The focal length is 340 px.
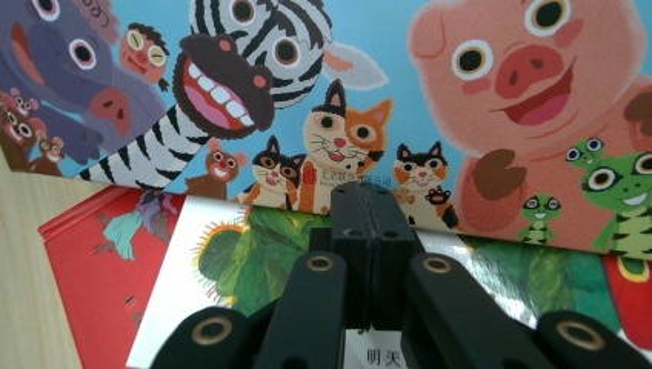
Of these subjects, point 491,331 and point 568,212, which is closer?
point 491,331

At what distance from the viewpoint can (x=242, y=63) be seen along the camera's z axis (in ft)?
0.29

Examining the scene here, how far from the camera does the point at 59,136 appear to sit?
0.375ft

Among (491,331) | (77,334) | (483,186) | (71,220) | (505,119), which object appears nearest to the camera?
(491,331)

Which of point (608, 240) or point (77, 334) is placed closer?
point (608, 240)

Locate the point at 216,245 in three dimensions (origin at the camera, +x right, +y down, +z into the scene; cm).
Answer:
(-3.7, 2.1, 11.4)

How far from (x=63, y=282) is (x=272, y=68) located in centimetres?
11.7

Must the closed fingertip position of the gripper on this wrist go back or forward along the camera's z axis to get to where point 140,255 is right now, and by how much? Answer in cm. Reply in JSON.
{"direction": "forward", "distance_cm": 1.8}

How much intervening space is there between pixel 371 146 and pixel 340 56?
0.03 meters

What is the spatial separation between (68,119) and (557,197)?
0.15 metres

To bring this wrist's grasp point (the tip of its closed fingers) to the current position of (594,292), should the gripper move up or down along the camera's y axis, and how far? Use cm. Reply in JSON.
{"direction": "down", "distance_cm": 2.6}

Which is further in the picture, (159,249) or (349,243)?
(159,249)

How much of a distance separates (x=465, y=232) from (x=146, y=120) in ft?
0.34

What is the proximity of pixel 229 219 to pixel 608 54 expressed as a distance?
0.363ft

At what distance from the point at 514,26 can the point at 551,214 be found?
54 millimetres

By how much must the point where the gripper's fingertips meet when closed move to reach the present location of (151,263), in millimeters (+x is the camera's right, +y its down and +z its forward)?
(-76, 24, 16)

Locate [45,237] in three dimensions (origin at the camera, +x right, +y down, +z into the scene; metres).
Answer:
(-0.118, 0.022, 0.140)

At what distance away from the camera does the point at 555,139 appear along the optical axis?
7.9 centimetres

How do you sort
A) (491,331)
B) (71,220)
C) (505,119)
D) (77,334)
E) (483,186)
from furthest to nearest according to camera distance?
1. (71,220)
2. (77,334)
3. (483,186)
4. (505,119)
5. (491,331)

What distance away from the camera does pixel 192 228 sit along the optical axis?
0.12 meters

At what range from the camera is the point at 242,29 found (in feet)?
0.31

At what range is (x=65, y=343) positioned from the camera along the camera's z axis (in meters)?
0.12

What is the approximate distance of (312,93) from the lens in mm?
96

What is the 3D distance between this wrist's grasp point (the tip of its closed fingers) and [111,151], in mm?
87

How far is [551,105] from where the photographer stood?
0.266 feet

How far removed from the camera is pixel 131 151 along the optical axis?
0.371 feet

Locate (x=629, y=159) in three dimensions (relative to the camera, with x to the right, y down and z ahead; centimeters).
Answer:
(7.6, -0.6, 8.3)
